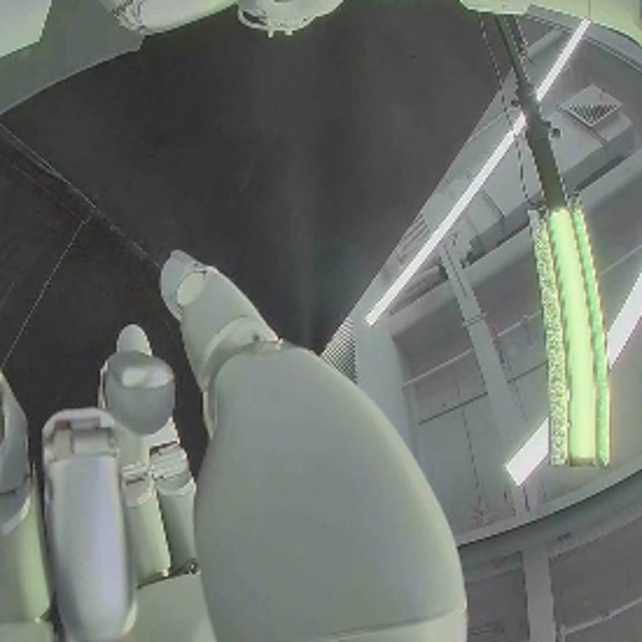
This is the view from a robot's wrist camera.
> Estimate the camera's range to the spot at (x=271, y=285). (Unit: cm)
115.1
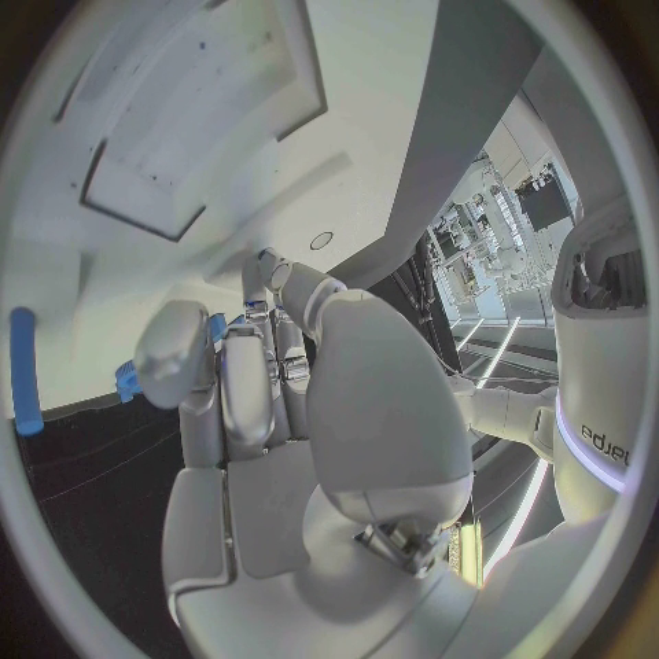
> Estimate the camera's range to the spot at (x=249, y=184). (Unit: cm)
7.2
